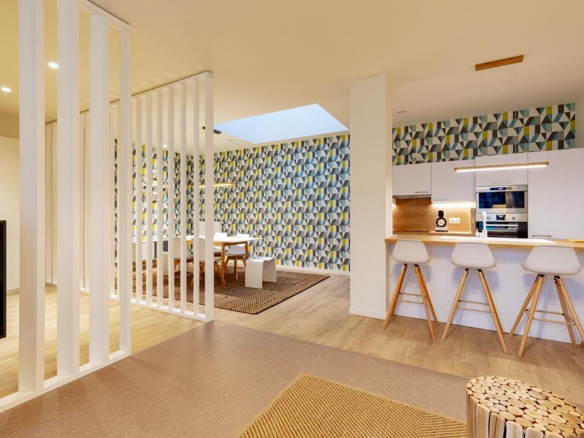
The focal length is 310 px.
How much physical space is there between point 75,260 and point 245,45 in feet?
7.92

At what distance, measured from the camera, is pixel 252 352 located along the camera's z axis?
2.75m

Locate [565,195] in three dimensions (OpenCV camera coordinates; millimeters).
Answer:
(3722, -313, 4364)

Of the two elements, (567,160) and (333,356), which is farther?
(567,160)

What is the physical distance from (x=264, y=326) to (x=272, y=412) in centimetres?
149

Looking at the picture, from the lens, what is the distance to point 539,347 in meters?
2.94

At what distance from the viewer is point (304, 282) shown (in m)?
5.56

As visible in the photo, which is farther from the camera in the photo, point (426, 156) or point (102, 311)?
point (426, 156)

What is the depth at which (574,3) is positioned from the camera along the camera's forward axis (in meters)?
2.46

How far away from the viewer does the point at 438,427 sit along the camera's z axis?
1.80 metres

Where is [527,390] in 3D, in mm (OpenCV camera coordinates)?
(1028, 751, 1393)

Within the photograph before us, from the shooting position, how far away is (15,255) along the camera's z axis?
4354 mm

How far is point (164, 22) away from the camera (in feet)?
8.67

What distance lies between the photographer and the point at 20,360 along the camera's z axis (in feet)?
6.67

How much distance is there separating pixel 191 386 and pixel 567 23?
13.8 feet

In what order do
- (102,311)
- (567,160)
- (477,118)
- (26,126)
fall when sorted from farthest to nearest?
(477,118) > (567,160) > (102,311) > (26,126)

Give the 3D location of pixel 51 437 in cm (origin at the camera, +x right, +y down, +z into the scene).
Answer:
(-131, 120, 165)

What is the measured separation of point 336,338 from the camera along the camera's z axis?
122 inches

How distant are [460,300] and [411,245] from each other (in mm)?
763

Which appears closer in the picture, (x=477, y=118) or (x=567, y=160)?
(x=567, y=160)

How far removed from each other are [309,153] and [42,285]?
5397 mm

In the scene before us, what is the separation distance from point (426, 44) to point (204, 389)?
352 cm

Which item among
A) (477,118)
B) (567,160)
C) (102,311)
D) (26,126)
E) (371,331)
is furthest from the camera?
(477,118)
